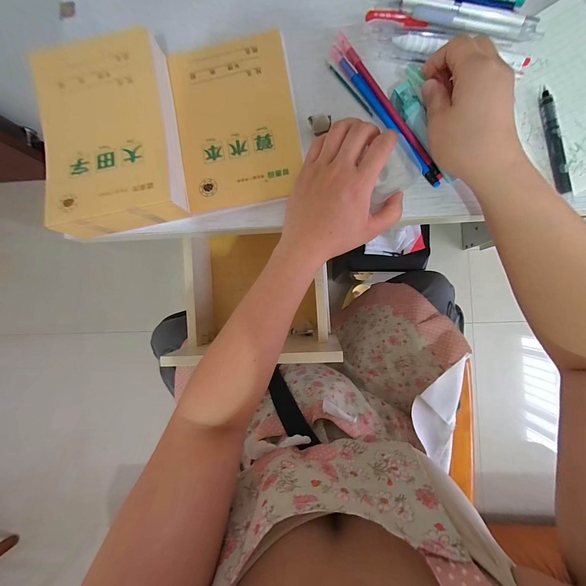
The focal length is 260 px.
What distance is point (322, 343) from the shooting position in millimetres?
448

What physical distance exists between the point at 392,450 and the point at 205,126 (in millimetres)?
403

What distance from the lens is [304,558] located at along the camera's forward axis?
0.20 metres

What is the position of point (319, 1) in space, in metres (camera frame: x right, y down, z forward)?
(0.030, -0.324, 0.284)

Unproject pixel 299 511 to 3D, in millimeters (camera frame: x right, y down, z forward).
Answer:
(5, 149, 175)

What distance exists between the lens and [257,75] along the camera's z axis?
10.92 inches

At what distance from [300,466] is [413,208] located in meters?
0.28

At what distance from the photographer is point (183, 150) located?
0.917 feet

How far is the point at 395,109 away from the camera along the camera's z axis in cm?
26.8

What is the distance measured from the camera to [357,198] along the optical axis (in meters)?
0.23

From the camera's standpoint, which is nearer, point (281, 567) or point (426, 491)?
point (281, 567)

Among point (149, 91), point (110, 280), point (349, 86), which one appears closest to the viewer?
point (149, 91)

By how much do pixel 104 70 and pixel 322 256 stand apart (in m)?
0.29

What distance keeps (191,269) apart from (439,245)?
93.8 centimetres

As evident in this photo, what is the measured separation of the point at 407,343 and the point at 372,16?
1.522 feet

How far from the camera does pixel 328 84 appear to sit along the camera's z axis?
0.921 ft

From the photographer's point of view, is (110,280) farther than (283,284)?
Yes

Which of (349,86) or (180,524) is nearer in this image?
(180,524)

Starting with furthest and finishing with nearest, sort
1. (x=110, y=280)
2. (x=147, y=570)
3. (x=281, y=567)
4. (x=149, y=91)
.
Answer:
(x=110, y=280) → (x=149, y=91) → (x=281, y=567) → (x=147, y=570)

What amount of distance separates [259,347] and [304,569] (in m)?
0.17

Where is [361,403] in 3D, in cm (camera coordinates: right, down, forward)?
(10.9, 17.4, 40.5)

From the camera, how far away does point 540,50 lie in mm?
264

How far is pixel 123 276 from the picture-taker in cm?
176.2
